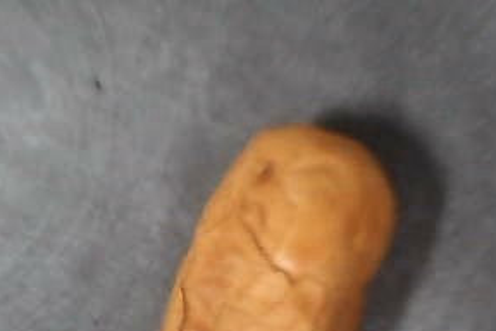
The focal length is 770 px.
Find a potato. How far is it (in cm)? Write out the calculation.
Location: (272, 290)
Endpoints: (185, 257), (360, 323)
Size in the image = √((360 − 185)² + (323 − 257)²) = 187 px
Physical size ≈ 5.0 cm
Depth = focal length × physical size / size in the image = 770 × 5.0 / 187 = 20.6 cm
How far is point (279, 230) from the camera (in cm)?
19.5
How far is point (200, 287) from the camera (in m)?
0.203
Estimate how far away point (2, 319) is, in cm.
28.1
